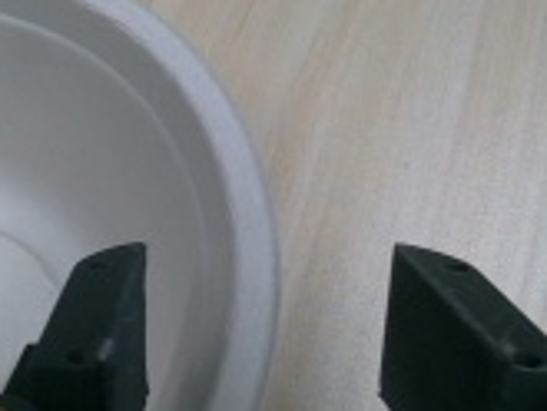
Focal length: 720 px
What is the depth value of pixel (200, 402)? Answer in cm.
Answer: 9.9 centimetres.
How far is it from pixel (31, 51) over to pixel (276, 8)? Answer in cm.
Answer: 7.5 centimetres.
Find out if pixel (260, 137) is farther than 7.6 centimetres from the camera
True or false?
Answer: True.
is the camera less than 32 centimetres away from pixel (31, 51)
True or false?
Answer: True.
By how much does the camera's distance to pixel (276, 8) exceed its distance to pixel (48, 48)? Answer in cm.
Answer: 5.7 centimetres.
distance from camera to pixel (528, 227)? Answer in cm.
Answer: 16.6 centimetres.
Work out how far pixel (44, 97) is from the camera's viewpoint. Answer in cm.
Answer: 14.1 centimetres.
